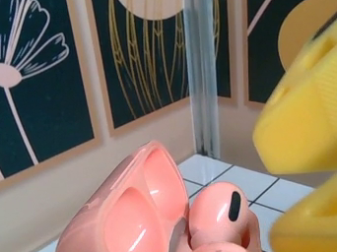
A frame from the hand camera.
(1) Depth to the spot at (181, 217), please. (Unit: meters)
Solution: approx. 0.09 m
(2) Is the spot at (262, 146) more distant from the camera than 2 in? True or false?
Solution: true
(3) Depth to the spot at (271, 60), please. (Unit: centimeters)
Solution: approx. 72 cm
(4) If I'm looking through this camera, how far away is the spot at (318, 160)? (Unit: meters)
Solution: approx. 0.10 m
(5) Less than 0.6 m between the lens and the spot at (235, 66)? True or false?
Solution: false
